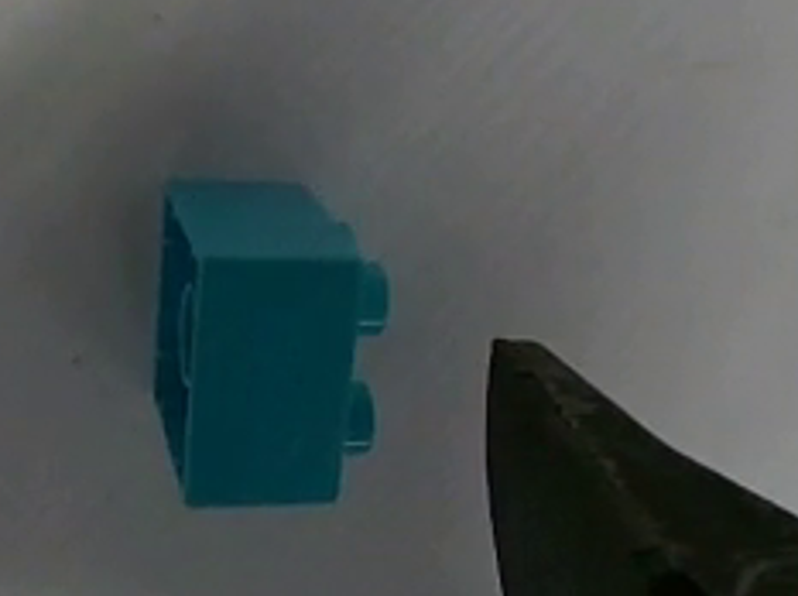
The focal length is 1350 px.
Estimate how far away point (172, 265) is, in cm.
17.2
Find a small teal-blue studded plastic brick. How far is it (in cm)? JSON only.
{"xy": [268, 282], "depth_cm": 15.2}
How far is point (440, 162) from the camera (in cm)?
18.5
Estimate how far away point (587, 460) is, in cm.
10.3
